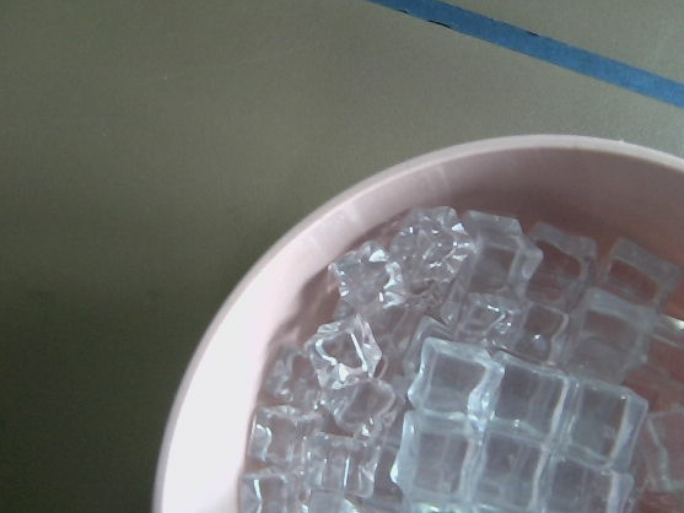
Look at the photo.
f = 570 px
Between the spot at (52, 502) and the spot at (512, 354), the one closer to the camera is the spot at (512, 354).
A straight line from the spot at (567, 502) to the spot at (416, 444) would be 5.2 cm long.
The camera is separated from the spot at (522, 113) by 24.3 cm.
Between the spot at (619, 122) and the spot at (567, 502), the one lying at greater depth is the spot at (619, 122).
The spot at (416, 444) is at a depth of 18.6 cm.
